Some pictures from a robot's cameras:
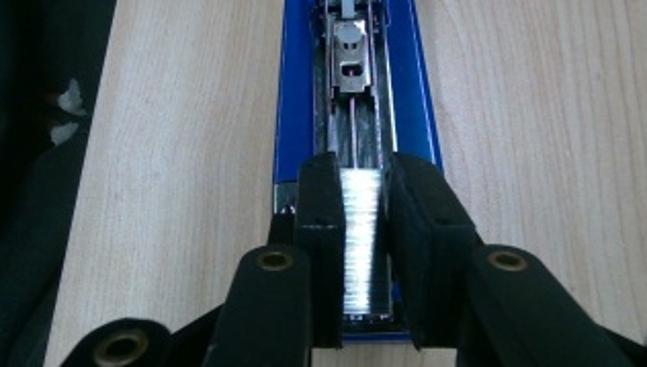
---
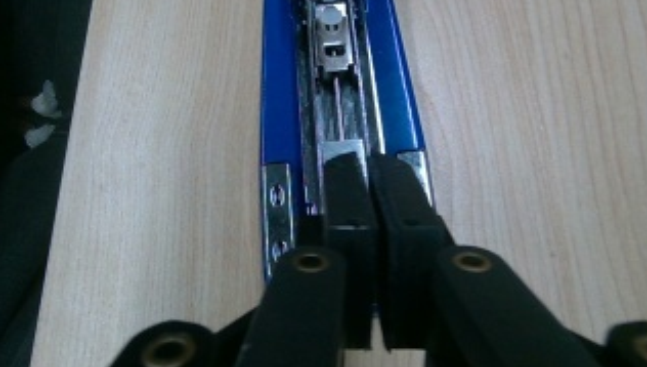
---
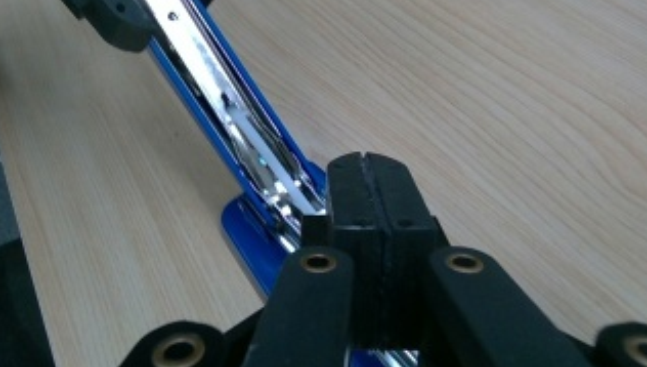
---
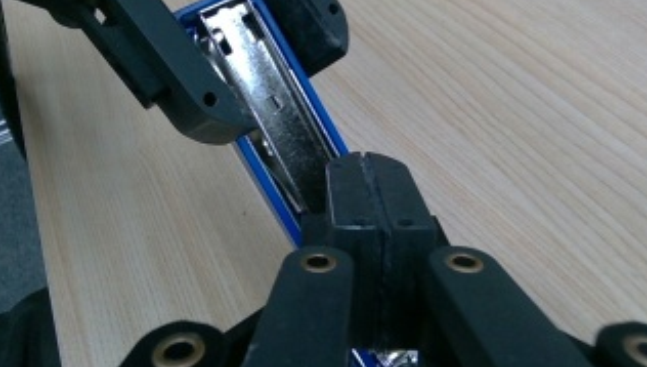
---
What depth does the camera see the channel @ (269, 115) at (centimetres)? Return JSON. {"value_cm": 11.1}
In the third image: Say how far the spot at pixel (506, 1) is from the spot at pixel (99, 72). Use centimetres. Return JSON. {"value_cm": 25.4}
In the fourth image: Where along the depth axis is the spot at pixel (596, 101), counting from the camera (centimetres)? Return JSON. {"value_cm": 20.8}
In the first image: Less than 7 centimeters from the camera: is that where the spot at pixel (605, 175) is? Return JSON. {"value": false}
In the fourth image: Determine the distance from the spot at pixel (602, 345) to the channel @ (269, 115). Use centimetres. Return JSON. {"value_cm": 8.2}
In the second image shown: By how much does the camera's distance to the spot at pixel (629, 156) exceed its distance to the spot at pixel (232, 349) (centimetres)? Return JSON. {"value_cm": 9.4}
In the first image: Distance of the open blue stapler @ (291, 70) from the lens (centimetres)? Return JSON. {"value_cm": 15.8}
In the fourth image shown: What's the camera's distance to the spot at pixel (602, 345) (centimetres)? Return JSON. {"value_cm": 5.6}
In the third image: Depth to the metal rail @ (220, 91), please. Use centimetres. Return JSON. {"value_cm": 16.0}
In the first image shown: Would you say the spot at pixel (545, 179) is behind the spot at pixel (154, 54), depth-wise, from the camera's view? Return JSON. {"value": false}
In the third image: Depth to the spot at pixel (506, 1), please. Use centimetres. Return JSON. {"value_cm": 27.3}
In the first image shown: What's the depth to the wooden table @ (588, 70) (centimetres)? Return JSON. {"value_cm": 15.8}
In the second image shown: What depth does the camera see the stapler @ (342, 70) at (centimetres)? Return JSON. {"value_cm": 13.5}
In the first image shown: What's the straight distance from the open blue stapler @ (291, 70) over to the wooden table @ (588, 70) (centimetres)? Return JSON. {"value_cm": 10.8}
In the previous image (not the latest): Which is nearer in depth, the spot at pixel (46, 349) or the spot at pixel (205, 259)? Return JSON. {"value": "spot at pixel (205, 259)"}
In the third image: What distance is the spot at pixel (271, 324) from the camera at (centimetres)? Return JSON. {"value_cm": 5.7}
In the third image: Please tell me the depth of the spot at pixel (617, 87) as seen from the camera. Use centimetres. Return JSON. {"value_cm": 22.4}
